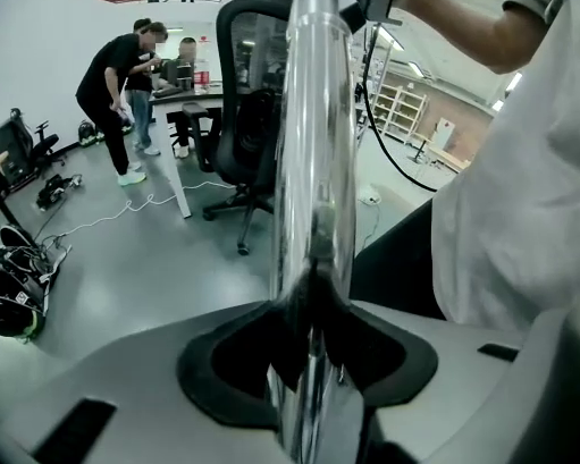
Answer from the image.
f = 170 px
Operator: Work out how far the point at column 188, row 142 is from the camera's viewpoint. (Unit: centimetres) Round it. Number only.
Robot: 184
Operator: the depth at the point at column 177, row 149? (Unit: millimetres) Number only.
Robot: 1712
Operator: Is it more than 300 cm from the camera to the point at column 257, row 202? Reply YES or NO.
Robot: NO.
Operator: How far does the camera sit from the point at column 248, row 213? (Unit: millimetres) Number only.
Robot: 1081
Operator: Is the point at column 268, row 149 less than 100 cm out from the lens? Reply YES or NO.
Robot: YES.
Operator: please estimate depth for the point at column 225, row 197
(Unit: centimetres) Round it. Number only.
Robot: 132
